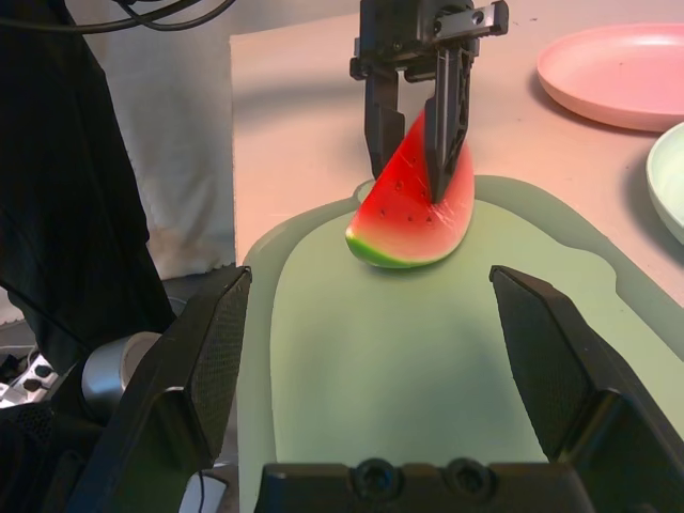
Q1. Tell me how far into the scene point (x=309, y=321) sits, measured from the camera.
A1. roughly 22.8 cm

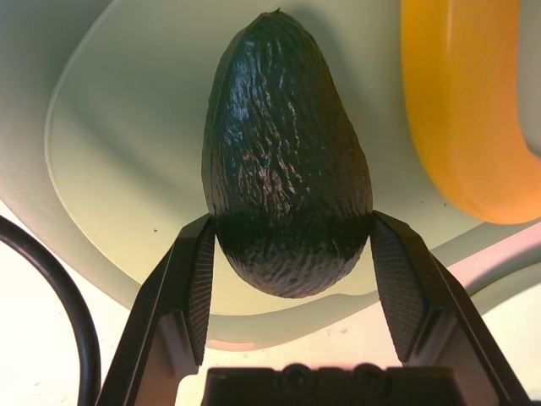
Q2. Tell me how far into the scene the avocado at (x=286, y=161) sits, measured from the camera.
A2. roughly 9.4 cm

